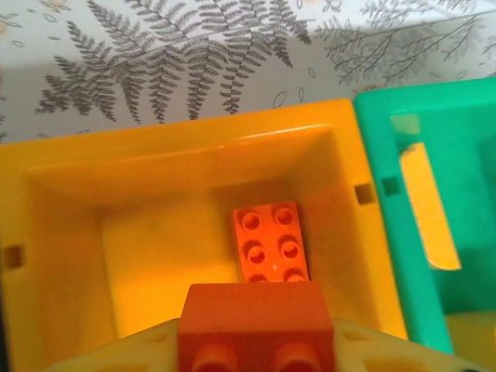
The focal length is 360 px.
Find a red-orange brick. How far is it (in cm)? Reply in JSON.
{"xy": [255, 325], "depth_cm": 7.1}
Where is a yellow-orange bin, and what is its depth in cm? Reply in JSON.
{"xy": [172, 141], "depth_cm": 11.7}
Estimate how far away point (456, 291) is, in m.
0.202
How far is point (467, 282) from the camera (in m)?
0.204
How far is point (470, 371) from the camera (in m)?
0.063
